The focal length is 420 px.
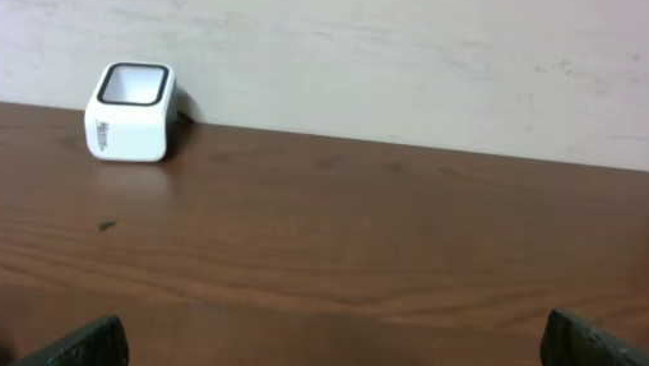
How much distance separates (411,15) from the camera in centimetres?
53.1

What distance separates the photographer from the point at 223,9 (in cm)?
53.6

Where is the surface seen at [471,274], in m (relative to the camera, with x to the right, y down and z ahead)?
(0.133, 0.084, 0.372)

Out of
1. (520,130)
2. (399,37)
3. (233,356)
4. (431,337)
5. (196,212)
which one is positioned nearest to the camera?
(233,356)

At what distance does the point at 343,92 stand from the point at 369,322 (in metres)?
0.36

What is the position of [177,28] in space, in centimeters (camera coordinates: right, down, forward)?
(-19.3, -20.2, 55.0)

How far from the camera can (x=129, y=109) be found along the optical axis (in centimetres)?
46.5

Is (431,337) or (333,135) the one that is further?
(333,135)

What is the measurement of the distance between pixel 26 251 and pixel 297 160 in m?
0.30

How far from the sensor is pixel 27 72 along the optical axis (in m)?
0.59

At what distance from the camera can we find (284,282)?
1.114ft

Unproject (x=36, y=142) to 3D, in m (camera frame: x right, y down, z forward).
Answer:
(-0.354, -0.050, 0.507)

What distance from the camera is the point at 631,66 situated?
21.65 inches

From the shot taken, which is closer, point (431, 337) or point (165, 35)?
point (431, 337)

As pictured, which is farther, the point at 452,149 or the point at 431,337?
the point at 452,149

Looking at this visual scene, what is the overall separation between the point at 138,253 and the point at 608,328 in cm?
39.7

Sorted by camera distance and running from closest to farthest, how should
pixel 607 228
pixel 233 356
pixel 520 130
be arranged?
pixel 233 356 → pixel 607 228 → pixel 520 130

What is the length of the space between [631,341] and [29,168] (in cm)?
60.0

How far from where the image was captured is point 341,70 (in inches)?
22.33

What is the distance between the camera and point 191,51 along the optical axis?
0.56m

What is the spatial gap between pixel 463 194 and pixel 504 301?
0.18 meters

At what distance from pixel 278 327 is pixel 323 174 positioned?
0.24 m

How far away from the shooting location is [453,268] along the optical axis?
1.235 ft
